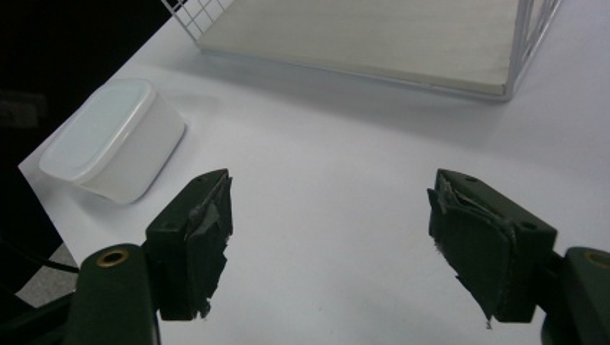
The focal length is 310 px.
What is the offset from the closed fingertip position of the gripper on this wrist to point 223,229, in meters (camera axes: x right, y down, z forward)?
(-0.032, 0.010, -0.021)

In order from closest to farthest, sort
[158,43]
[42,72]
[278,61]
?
[278,61] < [158,43] < [42,72]

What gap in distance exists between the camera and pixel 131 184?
1.009 ft

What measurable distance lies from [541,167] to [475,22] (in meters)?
0.133

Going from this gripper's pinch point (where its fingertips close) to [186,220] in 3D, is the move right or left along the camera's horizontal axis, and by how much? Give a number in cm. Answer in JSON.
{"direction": "left", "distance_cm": 3.6}

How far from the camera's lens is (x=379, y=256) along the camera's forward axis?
198mm

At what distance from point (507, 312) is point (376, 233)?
13.8cm

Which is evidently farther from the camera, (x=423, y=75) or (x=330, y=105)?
(x=330, y=105)

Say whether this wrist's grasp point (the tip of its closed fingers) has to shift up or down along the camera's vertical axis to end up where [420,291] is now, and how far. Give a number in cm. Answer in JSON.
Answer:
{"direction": "down", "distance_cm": 6.2}

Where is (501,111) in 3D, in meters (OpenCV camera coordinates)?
(0.137, -0.042, 0.216)

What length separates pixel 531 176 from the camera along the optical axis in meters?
0.187

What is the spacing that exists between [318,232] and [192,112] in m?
0.234

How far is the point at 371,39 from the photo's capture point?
28.9cm

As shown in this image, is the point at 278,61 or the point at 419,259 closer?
the point at 419,259

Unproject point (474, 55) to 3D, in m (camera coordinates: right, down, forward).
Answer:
(0.127, -0.088, 0.233)

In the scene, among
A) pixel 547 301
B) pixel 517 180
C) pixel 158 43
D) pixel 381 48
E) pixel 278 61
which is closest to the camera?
pixel 547 301

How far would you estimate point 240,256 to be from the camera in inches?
9.44

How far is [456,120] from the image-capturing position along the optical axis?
0.744 feet

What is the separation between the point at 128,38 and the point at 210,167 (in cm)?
79.1

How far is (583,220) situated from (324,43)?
251mm

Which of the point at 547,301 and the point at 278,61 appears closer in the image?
the point at 547,301

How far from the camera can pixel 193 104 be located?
0.380 meters

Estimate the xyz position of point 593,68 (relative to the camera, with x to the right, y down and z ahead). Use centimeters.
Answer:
(19.1, -6.9, 20.6)

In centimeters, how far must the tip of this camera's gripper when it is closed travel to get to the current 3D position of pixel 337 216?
11.7

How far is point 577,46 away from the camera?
0.717 ft

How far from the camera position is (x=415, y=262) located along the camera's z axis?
188 millimetres

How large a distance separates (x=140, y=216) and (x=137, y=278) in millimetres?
282
